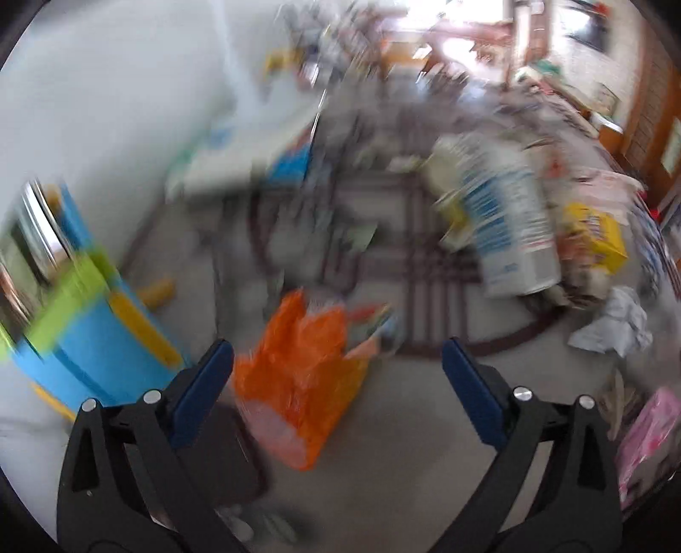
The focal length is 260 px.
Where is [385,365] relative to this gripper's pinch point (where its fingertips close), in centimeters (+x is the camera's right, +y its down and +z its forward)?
(3.4, 3.6, 4.7)

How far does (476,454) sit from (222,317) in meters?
0.239

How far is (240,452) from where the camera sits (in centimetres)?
15.1

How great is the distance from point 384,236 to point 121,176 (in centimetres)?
41.8

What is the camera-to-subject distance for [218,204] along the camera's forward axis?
0.320 metres

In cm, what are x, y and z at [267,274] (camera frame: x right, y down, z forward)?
(-6.7, 0.7, 24.1)

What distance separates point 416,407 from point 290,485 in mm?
107

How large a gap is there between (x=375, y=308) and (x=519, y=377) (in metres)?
0.129

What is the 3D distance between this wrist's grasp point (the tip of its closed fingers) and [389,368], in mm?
69

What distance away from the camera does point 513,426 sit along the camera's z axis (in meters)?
0.053

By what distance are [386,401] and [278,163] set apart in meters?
0.289

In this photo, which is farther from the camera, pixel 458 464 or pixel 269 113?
pixel 269 113

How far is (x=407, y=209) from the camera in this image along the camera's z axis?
256 mm

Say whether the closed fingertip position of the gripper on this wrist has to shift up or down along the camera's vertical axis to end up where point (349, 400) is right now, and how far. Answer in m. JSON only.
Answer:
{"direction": "down", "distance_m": 0.050}

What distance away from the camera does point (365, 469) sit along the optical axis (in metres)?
0.137

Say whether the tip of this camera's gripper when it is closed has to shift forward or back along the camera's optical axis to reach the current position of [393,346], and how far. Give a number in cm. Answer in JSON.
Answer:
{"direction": "forward", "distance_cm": 5.3}

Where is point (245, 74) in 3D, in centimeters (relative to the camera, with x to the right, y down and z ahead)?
(-17.1, -35.5, 36.5)

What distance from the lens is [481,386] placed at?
7.4 cm

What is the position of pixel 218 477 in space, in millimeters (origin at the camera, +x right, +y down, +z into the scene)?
(-95, 165, 139)

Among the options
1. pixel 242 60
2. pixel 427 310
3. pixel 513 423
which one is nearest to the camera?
pixel 513 423

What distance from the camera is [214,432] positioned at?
0.160 meters

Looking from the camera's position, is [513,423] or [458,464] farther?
[458,464]

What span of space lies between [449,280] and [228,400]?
20.7 centimetres

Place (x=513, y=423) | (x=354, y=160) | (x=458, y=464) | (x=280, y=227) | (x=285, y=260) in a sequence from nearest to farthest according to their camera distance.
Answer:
1. (x=513, y=423)
2. (x=458, y=464)
3. (x=285, y=260)
4. (x=280, y=227)
5. (x=354, y=160)

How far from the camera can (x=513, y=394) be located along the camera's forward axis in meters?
0.065

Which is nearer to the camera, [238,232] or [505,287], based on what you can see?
[505,287]

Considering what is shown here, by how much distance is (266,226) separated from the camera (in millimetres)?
277
